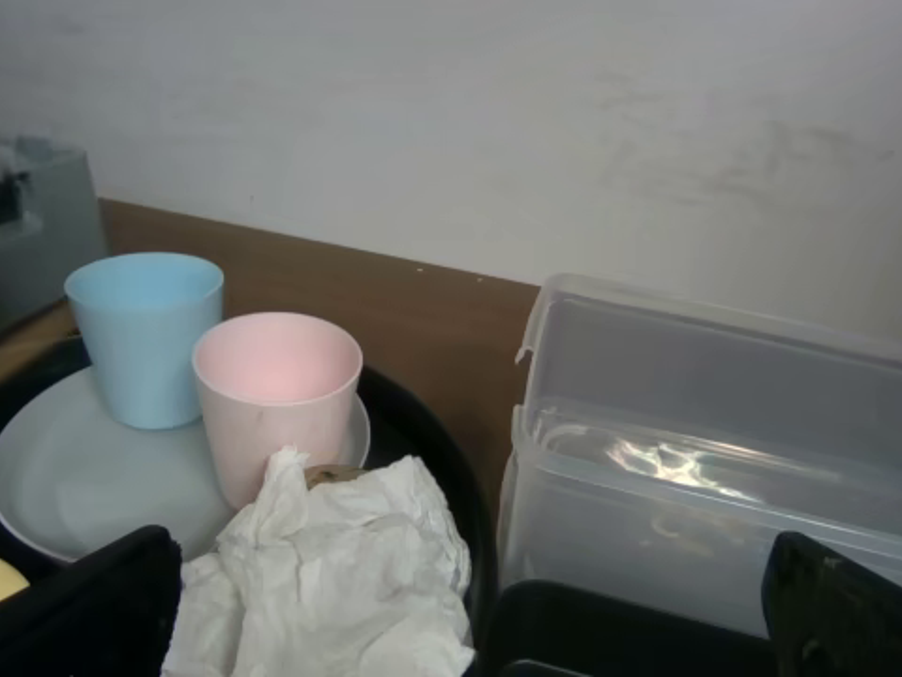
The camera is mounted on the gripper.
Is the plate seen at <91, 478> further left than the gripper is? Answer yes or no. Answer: yes
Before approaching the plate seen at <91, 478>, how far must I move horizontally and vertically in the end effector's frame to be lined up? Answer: left 198 mm / down 127 mm
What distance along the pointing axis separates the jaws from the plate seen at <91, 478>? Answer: 184 mm
